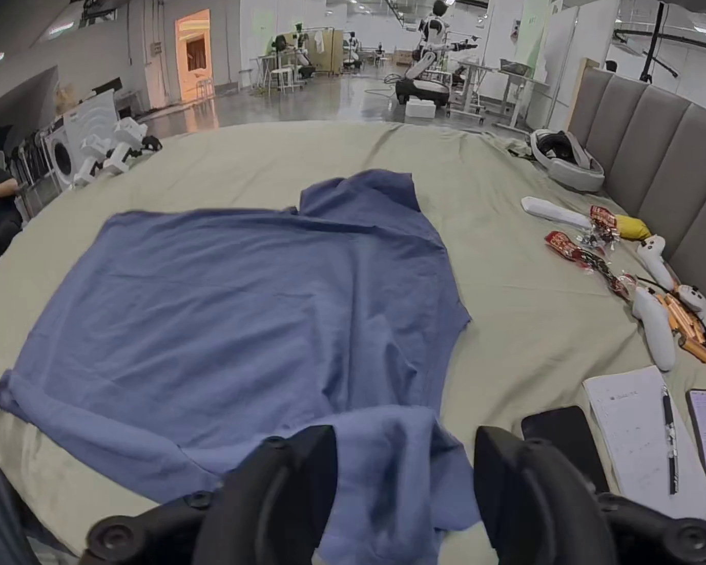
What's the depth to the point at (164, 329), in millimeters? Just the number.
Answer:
298
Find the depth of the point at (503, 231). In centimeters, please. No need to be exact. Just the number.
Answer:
41
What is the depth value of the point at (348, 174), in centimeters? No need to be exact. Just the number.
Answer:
56
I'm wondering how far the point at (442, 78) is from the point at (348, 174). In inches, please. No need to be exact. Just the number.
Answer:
173
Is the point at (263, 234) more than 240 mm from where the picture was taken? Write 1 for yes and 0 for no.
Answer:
1
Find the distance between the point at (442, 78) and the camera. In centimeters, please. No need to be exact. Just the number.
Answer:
361
